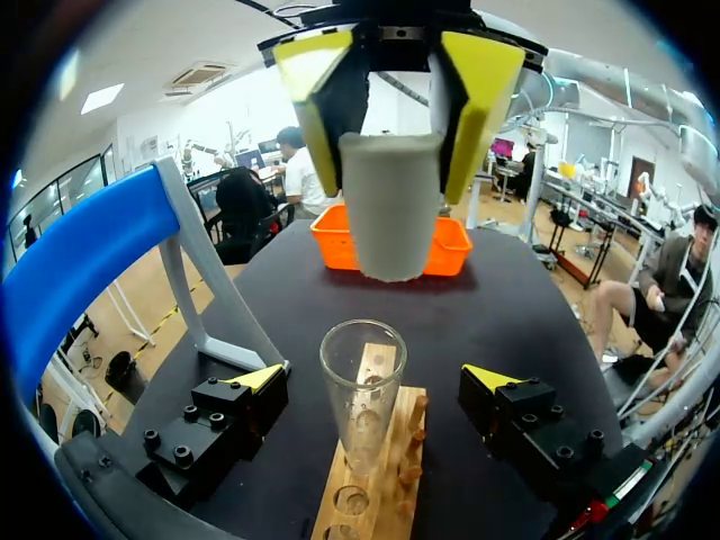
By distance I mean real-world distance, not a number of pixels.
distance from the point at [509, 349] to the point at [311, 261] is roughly 40.7 cm
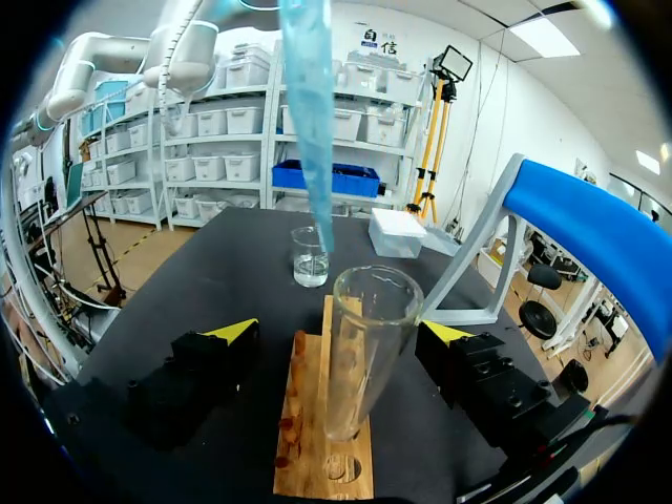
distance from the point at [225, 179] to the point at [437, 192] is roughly 218.9 cm
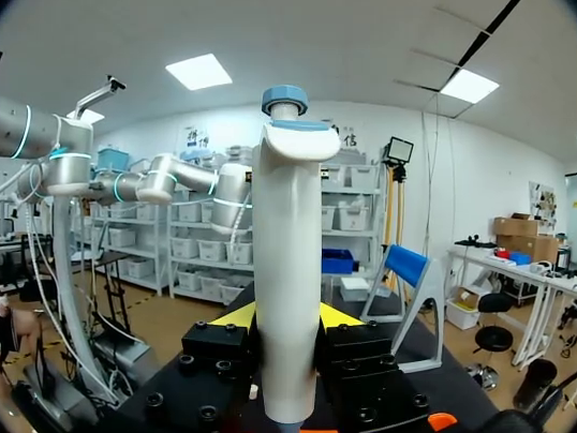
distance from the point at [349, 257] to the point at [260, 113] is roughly 216.9 cm
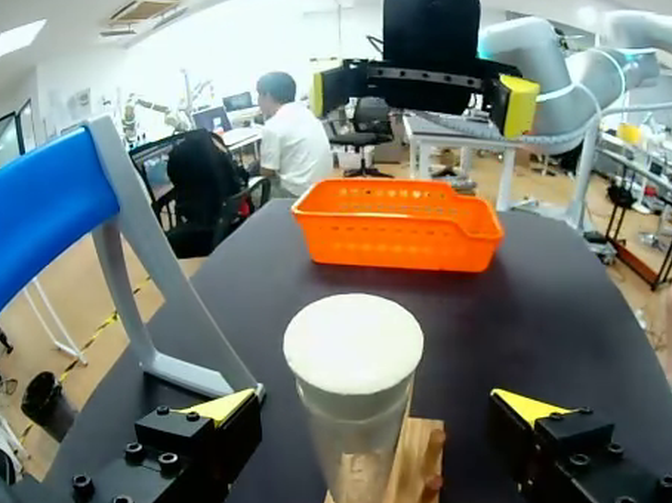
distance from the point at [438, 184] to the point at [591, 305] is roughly 31.3 cm
